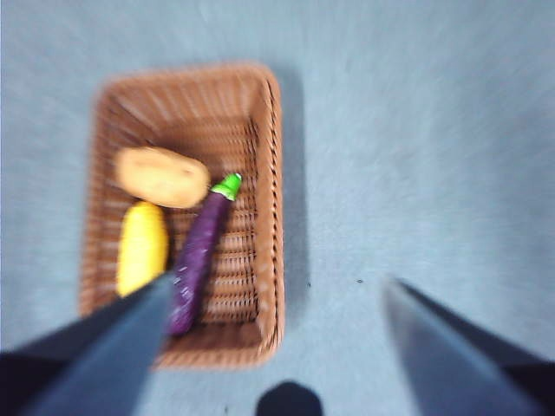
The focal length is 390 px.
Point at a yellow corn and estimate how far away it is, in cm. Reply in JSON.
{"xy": [143, 242], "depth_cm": 38.1}
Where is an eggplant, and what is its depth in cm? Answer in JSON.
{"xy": [193, 260], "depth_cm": 37.1}
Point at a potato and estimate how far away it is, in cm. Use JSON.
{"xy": [157, 175], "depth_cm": 37.2}
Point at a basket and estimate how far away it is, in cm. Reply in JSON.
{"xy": [214, 114], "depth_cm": 43.9}
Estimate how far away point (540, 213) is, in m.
0.40
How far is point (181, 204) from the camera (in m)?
0.39
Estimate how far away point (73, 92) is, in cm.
48.4
